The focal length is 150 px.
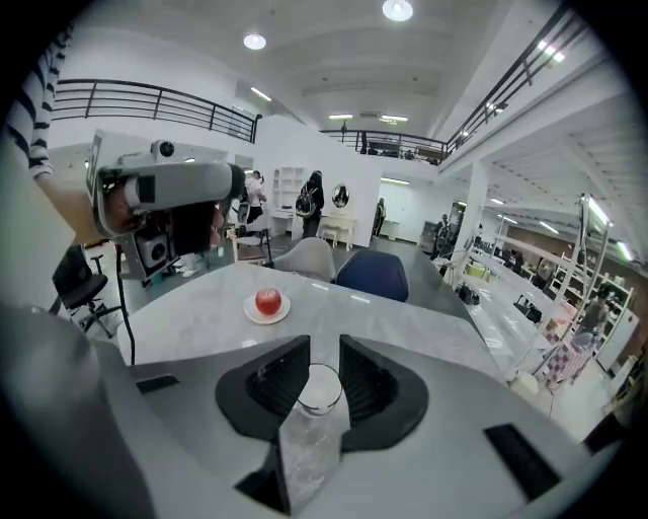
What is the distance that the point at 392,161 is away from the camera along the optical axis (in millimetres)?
3971

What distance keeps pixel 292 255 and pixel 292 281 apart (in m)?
0.518

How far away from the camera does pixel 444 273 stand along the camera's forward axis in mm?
3014

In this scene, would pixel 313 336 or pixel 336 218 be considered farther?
pixel 336 218

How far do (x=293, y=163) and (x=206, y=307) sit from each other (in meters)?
4.146

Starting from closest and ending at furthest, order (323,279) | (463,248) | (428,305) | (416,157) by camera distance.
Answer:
(323,279) < (428,305) < (463,248) < (416,157)

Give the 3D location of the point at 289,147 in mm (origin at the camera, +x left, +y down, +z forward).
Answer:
(963, -2990, 3434)

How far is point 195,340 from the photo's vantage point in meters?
0.299

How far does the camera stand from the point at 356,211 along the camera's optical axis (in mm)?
3497

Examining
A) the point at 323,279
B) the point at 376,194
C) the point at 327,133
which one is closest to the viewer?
the point at 323,279

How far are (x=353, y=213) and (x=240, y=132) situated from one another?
4.160 meters

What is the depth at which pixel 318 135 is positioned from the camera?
122.64 inches

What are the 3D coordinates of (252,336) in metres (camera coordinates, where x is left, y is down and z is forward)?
(0.192, 0.196, 0.359)

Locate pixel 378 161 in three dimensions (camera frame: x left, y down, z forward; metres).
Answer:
(-1.617, -3.082, 4.126)

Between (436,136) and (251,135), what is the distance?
694.2 centimetres

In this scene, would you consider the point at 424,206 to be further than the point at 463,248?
Yes

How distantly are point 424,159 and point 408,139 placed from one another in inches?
34.11

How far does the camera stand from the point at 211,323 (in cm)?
36.1

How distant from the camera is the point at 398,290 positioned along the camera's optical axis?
0.843 metres

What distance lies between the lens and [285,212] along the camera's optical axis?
365.6 centimetres

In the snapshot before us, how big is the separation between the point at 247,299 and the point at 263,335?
158 mm

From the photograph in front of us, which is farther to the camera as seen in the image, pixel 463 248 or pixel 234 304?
pixel 463 248

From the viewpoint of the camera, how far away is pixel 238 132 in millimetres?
3345
